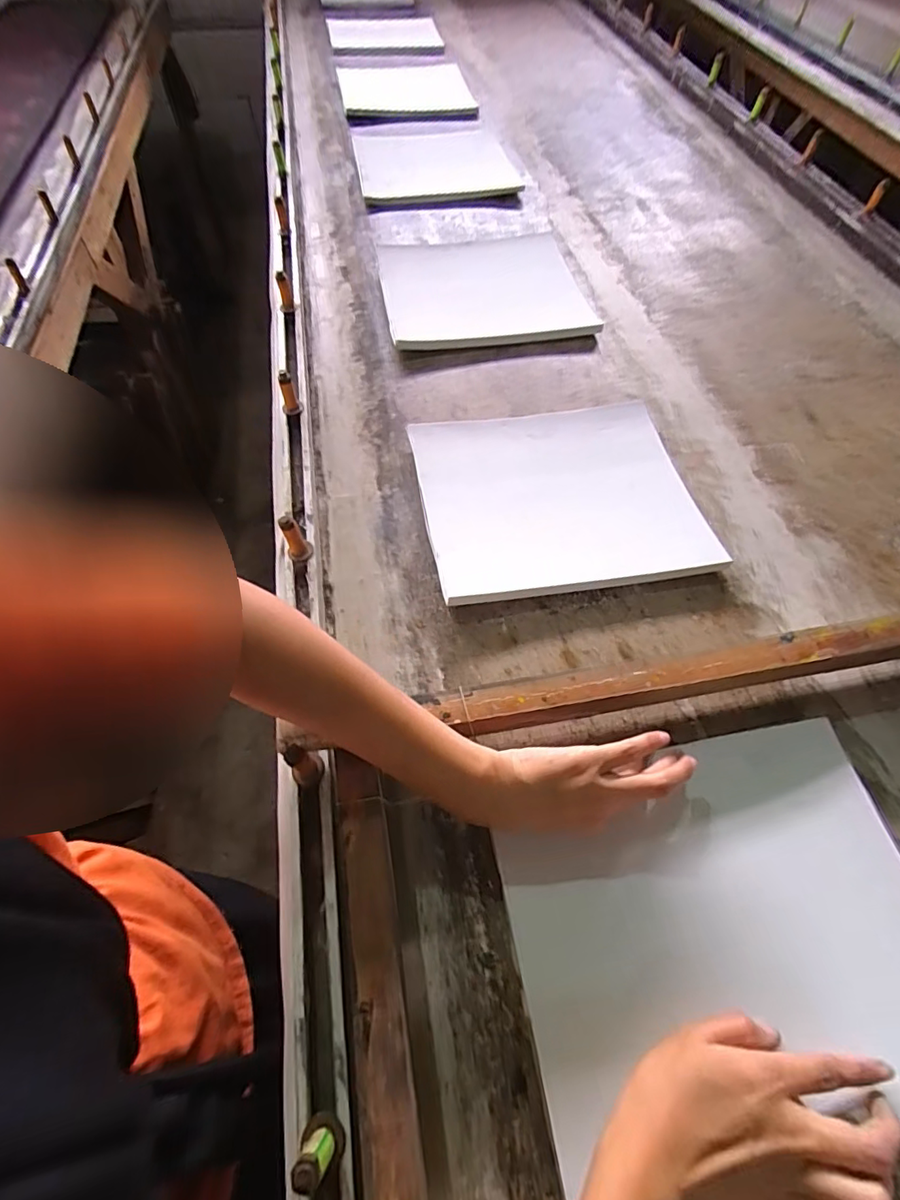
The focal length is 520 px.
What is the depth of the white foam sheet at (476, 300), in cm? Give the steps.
Opposite edges: (383, 302), (578, 285)
Real size ≈ 27.5 cm
Apparent size = √((578 − 383)² + (302 − 285)²) = 196 px
Distance from the camera = focal length × real size ÷ apparent size = 520 × 27.5 ÷ 196 = 73.0 cm
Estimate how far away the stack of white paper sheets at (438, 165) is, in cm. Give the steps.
Opposite edges: (359, 181), (518, 170)
Real size ≈ 28.6 cm
Apparent size = √((518 − 359)² + (181 − 170)²) = 159 px
Distance from the camera = focal length × real size ÷ apparent size = 520 × 28.6 ÷ 159 = 93.5 cm
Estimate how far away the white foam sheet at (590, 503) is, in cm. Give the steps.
Opposite edges: (426, 530), (693, 497)
Real size ≈ 27.4 cm
Apparent size = √((693 − 426)² + (530 − 497)²) = 269 px
Distance from the camera = focal length × real size ÷ apparent size = 520 × 27.4 ÷ 269 = 53.0 cm
